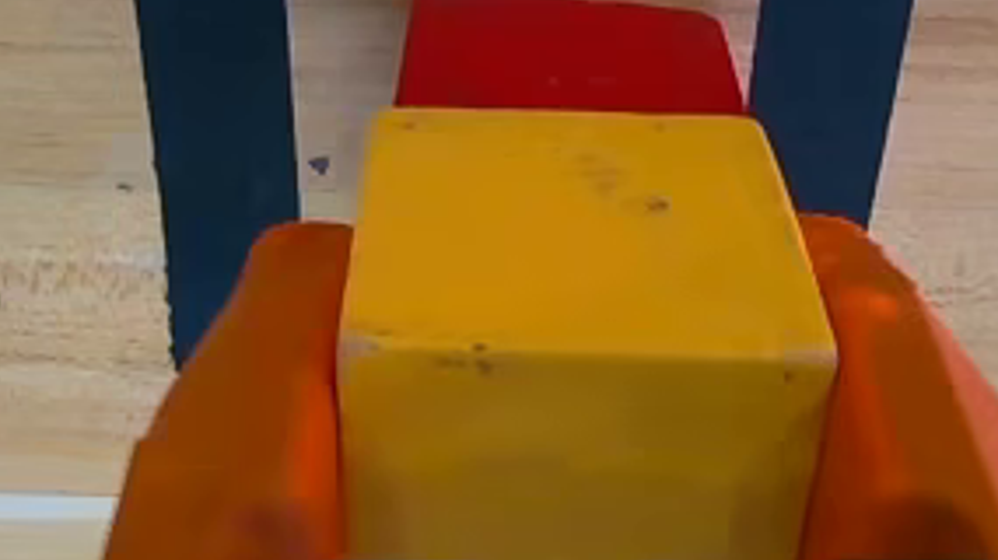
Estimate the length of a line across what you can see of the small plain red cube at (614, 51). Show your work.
Real size ≈ 4.1 cm
Endpoints: (409, 46), (731, 54)
Size in the image = √((731 − 409)² + (54 − 46)²) = 322 px
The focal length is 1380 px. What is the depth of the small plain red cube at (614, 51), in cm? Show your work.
Depth = focal length × real size / size in the image = 1380 × 4.1 / 322 = 17.6 cm
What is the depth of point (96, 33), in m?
0.182
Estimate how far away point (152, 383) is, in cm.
21.3
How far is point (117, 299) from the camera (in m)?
0.205
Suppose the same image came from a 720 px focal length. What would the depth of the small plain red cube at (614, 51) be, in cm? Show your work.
Depth = focal length × real size / size in the image = 720 × 4.1 / 322 = 9.2 cm
